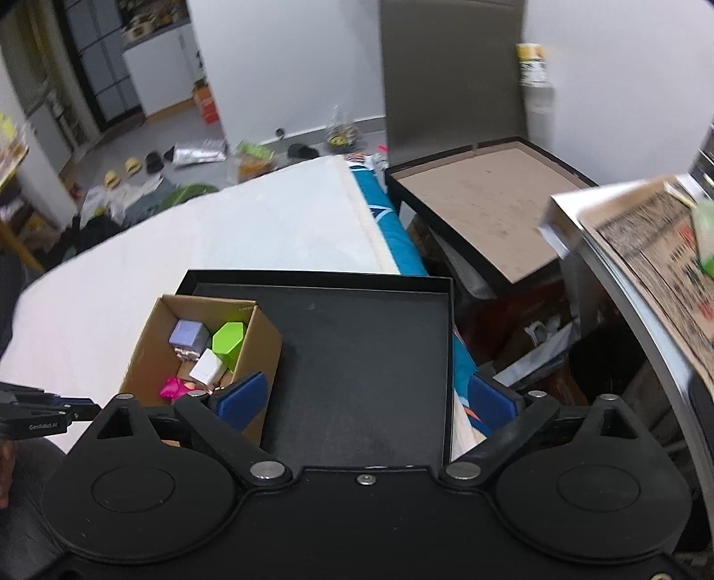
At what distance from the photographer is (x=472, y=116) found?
688mm

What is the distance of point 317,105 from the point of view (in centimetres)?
137.7

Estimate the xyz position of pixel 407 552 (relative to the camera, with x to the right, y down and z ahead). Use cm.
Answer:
(0.6, 3.8, 3.8)

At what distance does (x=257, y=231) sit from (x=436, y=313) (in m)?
0.336

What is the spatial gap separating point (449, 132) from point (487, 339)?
19.41 inches

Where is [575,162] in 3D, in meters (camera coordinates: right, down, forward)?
(0.511, -0.326, 0.653)

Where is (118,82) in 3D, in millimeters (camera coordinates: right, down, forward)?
(-2296, -1969, 1944)

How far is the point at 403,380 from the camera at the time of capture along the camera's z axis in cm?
38.6

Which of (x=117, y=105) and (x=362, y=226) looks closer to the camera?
(x=362, y=226)

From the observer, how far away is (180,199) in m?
1.368

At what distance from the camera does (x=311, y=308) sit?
452mm

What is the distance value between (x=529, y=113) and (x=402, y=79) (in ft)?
1.178

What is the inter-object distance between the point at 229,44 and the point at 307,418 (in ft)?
4.762

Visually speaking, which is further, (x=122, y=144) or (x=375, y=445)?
(x=122, y=144)

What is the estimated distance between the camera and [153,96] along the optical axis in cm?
188.2

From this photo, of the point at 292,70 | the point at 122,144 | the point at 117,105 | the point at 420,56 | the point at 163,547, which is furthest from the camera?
the point at 117,105

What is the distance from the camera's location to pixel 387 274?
0.430 m

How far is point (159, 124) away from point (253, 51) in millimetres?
1446

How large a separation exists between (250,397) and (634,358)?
0.778 m

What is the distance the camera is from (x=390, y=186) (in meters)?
0.609

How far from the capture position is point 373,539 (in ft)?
0.134

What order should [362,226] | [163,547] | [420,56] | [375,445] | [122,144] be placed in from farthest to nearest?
[122,144] > [420,56] > [362,226] > [375,445] > [163,547]

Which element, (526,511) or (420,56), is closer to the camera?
(526,511)
